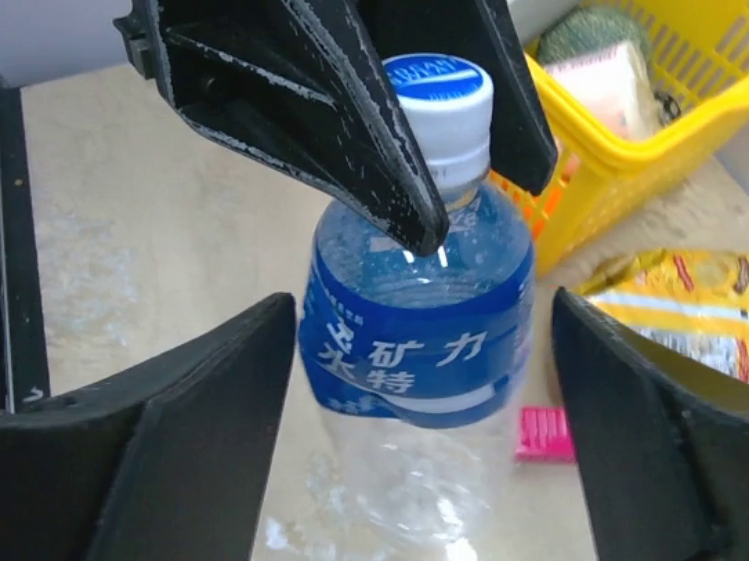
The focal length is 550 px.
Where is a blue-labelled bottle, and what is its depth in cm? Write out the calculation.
Position in the image: (416, 343)
Opposite edges: (310, 279), (531, 315)
Apparent size = sqrt((531 - 310)^2 + (315 - 279)^2) = 224 px
Actual size ≈ 6.3 cm
Distance = focal length * actual size / apparent size = 550 * 6.3 / 224 = 15.5 cm
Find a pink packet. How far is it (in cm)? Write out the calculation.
Position in the image: (545, 435)
Opposite edges: (545, 460), (546, 406)
Apparent size = sqrt((546 - 545)^2 + (460 - 406)^2) = 54 px
Actual size ≈ 4.0 cm
Distance = focal length * actual size / apparent size = 550 * 4.0 / 54 = 40.7 cm
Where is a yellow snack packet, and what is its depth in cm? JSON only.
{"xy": [720, 308], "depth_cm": 48.7}
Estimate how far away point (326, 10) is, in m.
0.104
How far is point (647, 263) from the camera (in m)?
0.495
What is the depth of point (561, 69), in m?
0.473
